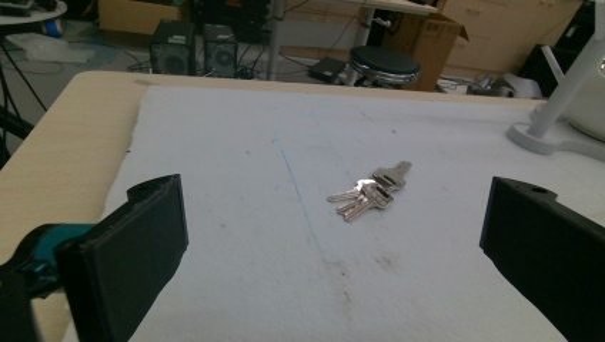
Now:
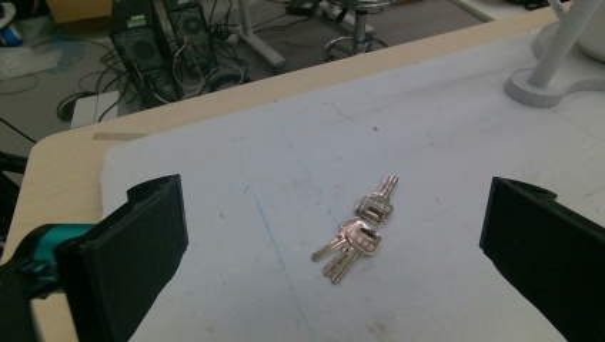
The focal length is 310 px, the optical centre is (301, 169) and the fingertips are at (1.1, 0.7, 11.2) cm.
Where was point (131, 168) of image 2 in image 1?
[171, 104]
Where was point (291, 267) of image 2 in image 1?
[308, 200]
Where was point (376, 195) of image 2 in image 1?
[391, 169]
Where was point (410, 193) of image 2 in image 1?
[421, 178]
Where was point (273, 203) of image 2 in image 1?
[296, 155]
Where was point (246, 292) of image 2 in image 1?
[262, 208]
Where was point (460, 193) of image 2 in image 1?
[465, 188]
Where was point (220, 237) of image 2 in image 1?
[244, 166]
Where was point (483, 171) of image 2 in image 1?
[484, 179]
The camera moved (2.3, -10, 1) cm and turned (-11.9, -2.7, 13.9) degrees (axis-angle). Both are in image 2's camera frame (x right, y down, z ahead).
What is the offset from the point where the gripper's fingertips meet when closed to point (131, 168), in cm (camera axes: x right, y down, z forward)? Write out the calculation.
In image 1: (171, 104)
Lens distortion: small
With the camera's turn undone = (171, 104) rotated by (11.9, 2.7, -13.9) degrees = (161, 69)
Shift in y = 69 - 168 = -99 px
Pixels from centre = 69 - 169 = -100 px
Depth = (focal length × move down - pixels from centre × move ahead) / shift = (310 × (-10) - (-100) × 1) / (-99) = (-3100 - (-100)) / (-99) = -3000 / (-99) = 30.3 cm
Right of the camera = (x - centre x) × depth / focal length = (131 - 301) × 30.3 / 310 = -16.6 cm
Down from the camera = (y - centre y) × depth / focal length = (168 - 169) × 30.3 / 310 = -0.1 cm
Offset = (right, down, depth) - fingertips = (-16.6, -0.1, 30.3) - (1.1, 0.7, 11.2) = (-17.7, -0.8, 19.1) cm
Is that point where the fingertips would close? no
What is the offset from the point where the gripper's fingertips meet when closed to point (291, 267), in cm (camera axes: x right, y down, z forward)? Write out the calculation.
In image 1: (308, 200)
Lens distortion: small
With the camera's turn undone = (308, 200) rotated by (11.9, 2.7, -13.9) degrees = (322, 132)
Shift in y = 132 - 267 = -135 px
Pixels from centre = 132 - 169 = -37 px
Depth = (focal length × move down - pixels from centre × move ahead) / shift = (310 × (-10) - (-37) × 1) / (-135) = (-3100 - (-37)) / (-135) = -3063 / (-135) = 22.7 cm
Right of the camera = (x - centre x) × depth / focal length = (291 - 301) × 22.7 / 310 = -0.7 cm
Down from the camera = (y - centre y) × depth / focal length = (267 - 169) × 22.7 / 310 = 7.2 cm
Offset = (right, down, depth) - fingertips = (-0.7, 7.2, 22.7) - (1.1, 0.7, 11.2) = (-1.8, 6.5, 11.5) cm
Is that point where the fingertips would close? no
